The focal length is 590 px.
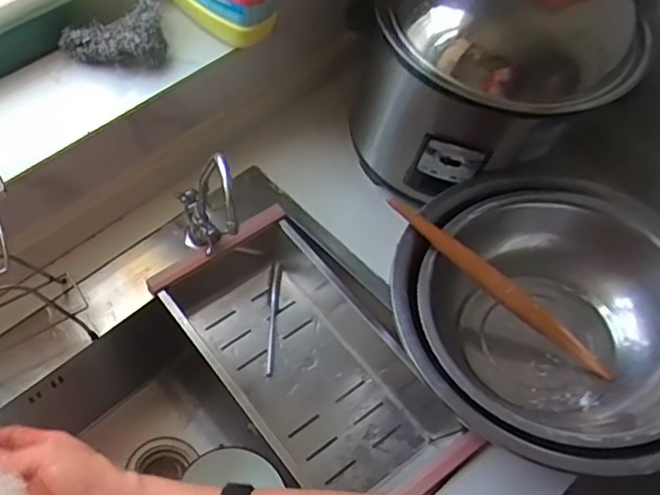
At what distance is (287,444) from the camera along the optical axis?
27.41 inches

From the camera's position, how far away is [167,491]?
1.335 ft

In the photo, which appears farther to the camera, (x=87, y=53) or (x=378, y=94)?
(x=378, y=94)

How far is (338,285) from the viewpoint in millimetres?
757

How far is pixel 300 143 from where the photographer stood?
34.28 inches

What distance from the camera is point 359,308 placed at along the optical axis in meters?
0.745

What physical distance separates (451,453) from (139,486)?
1.164 feet

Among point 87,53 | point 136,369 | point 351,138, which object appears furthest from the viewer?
point 136,369

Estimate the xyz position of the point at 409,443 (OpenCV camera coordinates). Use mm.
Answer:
(94, 239, 721)

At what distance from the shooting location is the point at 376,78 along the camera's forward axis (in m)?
0.744

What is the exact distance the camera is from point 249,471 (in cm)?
70.8

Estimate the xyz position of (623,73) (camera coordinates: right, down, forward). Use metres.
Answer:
(0.297, -0.174, 0.707)

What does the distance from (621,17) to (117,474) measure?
645mm

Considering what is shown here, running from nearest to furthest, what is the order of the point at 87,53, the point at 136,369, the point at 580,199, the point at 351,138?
the point at 87,53
the point at 580,199
the point at 351,138
the point at 136,369

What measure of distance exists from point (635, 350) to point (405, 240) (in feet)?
0.883

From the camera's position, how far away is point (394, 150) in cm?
78.0

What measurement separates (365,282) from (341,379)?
5.02 inches

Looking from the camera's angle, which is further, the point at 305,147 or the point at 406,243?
the point at 305,147

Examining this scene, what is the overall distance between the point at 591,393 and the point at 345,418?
10.63 inches

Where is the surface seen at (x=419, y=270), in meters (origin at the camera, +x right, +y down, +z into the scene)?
(0.094, 0.028, 0.681)

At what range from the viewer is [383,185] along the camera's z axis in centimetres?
82.8

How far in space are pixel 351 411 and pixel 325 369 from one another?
0.061 m

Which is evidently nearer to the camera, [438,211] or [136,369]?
[438,211]
